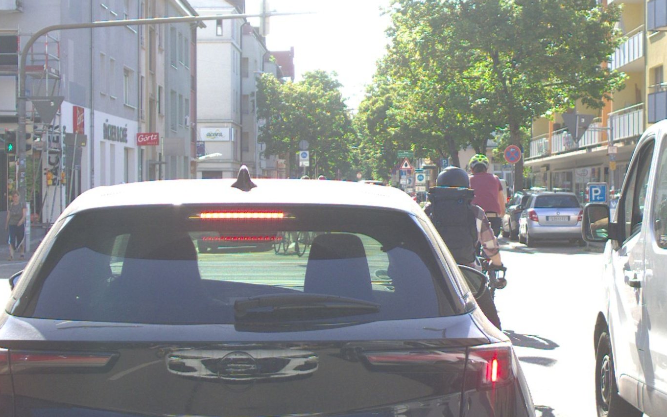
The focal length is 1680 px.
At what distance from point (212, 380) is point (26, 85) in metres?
42.2

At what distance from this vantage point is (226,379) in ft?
14.8

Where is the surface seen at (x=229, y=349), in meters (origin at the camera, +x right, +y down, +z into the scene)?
(-0.29, 0.39, 4.63)

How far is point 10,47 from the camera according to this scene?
4459cm

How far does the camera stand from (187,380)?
4.50 meters

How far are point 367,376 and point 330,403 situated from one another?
0.60ft

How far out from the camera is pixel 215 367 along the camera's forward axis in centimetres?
447

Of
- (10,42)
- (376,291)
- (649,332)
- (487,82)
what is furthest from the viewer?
(487,82)

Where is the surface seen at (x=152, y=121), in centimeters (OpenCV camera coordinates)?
(-678, -323, 6295)

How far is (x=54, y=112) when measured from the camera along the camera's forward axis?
46.9 m

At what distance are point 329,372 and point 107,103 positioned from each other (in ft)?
157

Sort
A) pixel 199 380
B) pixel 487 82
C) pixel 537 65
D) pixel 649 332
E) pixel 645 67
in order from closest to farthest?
pixel 199 380 → pixel 649 332 → pixel 537 65 → pixel 487 82 → pixel 645 67

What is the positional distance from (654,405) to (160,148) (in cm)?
5821

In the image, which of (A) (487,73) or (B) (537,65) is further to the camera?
(A) (487,73)

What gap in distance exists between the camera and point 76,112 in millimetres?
46875

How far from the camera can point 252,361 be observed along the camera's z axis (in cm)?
462

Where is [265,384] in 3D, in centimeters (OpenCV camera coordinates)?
(-18, 47, 454)

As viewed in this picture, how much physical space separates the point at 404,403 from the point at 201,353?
1.86 feet

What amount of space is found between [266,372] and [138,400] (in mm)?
350

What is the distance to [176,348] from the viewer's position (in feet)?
14.9

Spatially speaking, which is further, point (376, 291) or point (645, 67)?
point (645, 67)

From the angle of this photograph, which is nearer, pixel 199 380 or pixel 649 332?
pixel 199 380

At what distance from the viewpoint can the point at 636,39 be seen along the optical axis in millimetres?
57264
